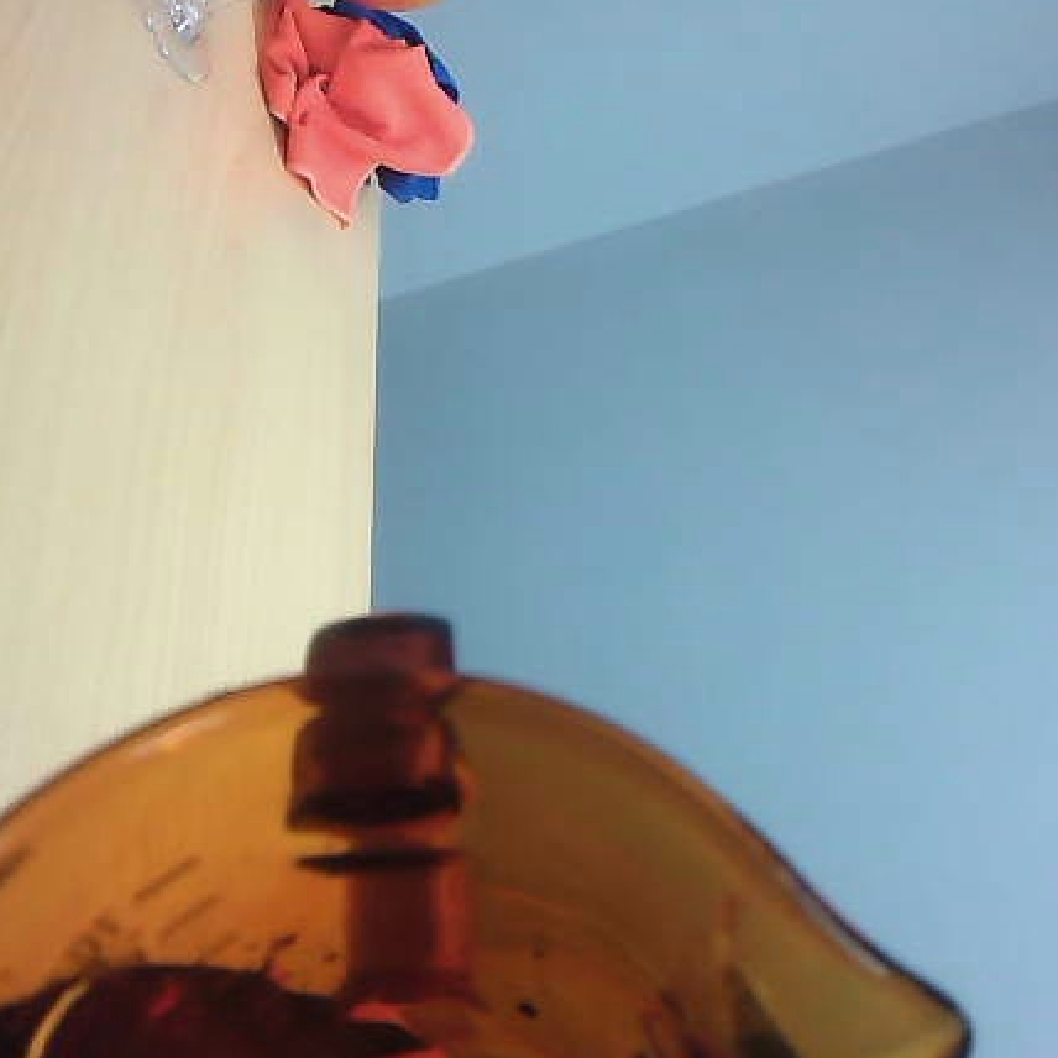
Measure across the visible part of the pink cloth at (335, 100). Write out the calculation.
Actual size ≈ 10.7 cm
Edge pixels: (288, 132), (415, 47)
Apparent size = √((415 - 288)² + (132 - 47)²) = 153 px
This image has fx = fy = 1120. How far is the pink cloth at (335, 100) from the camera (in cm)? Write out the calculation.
Distance from the camera = focal length × actual size / apparent size = 1120 × 10.7 / 153 = 78.3 cm
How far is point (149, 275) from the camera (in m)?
0.578
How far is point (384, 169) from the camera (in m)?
0.878
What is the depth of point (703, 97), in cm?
215.6
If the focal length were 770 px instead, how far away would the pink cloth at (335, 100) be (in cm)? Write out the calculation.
Distance from the camera = focal length × actual size / apparent size = 770 × 10.7 / 153 = 53.8 cm
